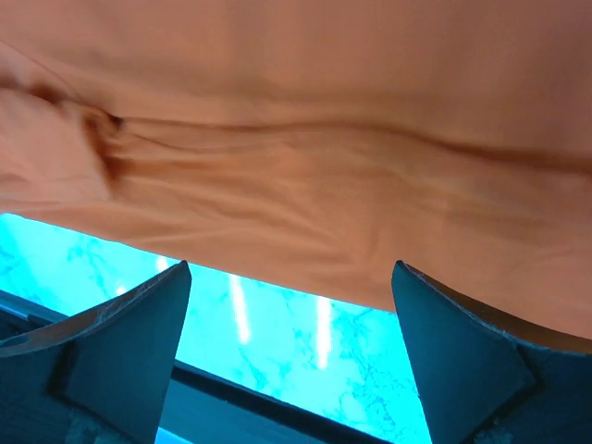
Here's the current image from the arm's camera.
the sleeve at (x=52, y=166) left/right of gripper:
left
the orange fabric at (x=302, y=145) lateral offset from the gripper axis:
0.7 centimetres right
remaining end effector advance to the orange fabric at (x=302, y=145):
7.4 centimetres
